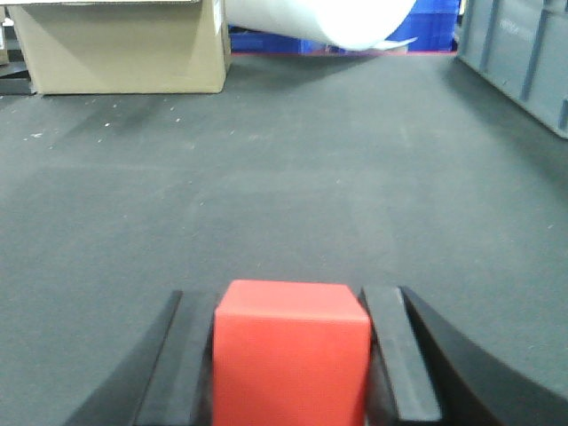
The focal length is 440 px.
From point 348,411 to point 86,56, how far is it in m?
1.087

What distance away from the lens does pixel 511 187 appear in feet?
2.117

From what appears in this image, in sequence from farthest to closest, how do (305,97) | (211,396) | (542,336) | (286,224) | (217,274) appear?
(305,97) → (286,224) → (217,274) → (542,336) → (211,396)

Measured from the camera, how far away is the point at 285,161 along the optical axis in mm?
740

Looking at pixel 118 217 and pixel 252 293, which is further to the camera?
pixel 118 217

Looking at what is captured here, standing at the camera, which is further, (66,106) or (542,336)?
(66,106)

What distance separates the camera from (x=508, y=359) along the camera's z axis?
0.397m

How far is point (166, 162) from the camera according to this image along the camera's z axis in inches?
29.64

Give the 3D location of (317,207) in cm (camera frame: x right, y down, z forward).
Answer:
(4.6, 1.3, 62.0)

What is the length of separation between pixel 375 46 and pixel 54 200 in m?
1.035

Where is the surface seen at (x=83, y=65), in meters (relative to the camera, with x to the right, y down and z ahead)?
(-0.460, -0.305, 1.017)

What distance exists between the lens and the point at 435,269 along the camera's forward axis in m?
0.503

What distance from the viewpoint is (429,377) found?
0.269 ft

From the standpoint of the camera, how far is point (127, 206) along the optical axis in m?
0.641

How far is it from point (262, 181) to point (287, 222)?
0.119 meters

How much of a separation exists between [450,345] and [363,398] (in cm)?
2.2

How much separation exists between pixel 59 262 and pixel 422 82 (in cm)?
84.9

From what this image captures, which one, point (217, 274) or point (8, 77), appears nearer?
point (217, 274)

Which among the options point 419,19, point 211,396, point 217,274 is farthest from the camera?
point 419,19

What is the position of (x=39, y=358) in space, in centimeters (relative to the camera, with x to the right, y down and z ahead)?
(-23.0, 15.2, 41.7)

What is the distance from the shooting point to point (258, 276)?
0.504m

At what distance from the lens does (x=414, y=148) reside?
0.762m
